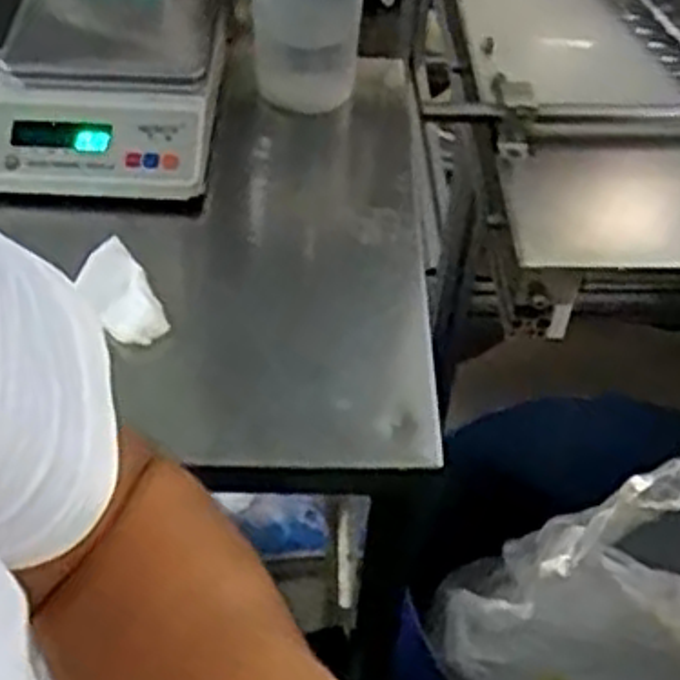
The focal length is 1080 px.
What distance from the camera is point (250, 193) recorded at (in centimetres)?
105.8

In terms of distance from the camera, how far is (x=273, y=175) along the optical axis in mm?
1033

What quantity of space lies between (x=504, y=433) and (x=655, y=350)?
1.766ft

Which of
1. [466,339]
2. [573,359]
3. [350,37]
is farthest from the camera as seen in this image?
[573,359]

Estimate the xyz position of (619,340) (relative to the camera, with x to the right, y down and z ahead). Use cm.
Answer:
(45.1, 0.1, 176.1)

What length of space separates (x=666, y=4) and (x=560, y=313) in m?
0.42

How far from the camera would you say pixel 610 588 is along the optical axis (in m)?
0.90

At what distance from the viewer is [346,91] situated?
980 millimetres

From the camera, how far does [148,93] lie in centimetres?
91.1

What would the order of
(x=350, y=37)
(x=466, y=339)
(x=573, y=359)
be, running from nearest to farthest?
(x=350, y=37) < (x=466, y=339) < (x=573, y=359)

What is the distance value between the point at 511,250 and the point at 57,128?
40.4cm

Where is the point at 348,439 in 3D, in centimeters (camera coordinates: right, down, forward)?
(0.6, 7.0, 76.4)

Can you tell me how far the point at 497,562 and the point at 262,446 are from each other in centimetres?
60.1

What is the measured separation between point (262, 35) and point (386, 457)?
16.98 inches

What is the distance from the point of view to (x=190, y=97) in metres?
0.91

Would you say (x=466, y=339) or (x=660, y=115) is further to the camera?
(x=466, y=339)

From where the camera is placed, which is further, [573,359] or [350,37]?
[573,359]

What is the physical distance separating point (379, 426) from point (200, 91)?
344mm

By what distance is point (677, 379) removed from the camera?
5.635ft

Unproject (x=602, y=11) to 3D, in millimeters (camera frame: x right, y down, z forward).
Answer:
(295, -369, 1210)

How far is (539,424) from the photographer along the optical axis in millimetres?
1273

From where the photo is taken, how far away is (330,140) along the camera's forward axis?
1013 millimetres

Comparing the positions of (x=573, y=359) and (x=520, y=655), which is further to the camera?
(x=573, y=359)
